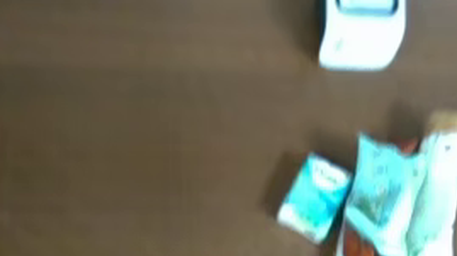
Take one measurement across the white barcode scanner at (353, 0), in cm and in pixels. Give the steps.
True size ≈ 9.6 cm
Opposite edges: (318, 0), (405, 0)
Size in the image = 405 − 318 = 87 px
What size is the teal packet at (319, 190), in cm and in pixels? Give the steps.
True size ≈ 7.9 cm
Opposite edges: (298, 231), (333, 165)
Size in the image = √((333 − 298)² + (231 − 165)²) = 75 px
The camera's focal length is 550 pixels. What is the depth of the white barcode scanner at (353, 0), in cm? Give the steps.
Depth = focal length × true size / size in the image = 550 × 9.6 / 87 = 60.7 cm
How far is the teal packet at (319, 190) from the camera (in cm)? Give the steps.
Depth = focal length × true size / size in the image = 550 × 7.9 / 75 = 57.9 cm
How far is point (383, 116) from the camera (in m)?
0.64
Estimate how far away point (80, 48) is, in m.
0.62
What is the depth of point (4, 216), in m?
0.54
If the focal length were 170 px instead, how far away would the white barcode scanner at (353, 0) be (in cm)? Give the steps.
Depth = focal length × true size / size in the image = 170 × 9.6 / 87 = 18.8 cm
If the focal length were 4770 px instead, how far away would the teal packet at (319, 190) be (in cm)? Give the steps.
Depth = focal length × true size / size in the image = 4770 × 7.9 / 75 = 502.4 cm
